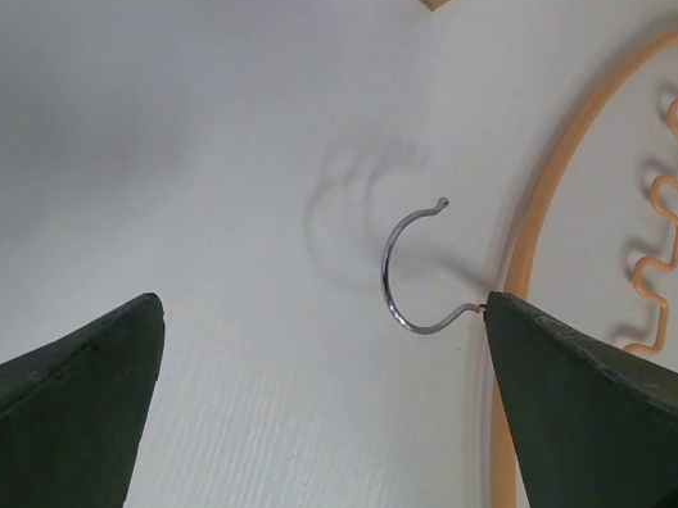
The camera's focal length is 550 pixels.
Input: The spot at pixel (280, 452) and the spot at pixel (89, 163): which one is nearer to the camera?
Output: spot at pixel (89, 163)
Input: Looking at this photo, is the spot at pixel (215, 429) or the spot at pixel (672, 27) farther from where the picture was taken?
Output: spot at pixel (672, 27)
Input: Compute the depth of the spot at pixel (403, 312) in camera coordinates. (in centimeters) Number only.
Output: 23.9
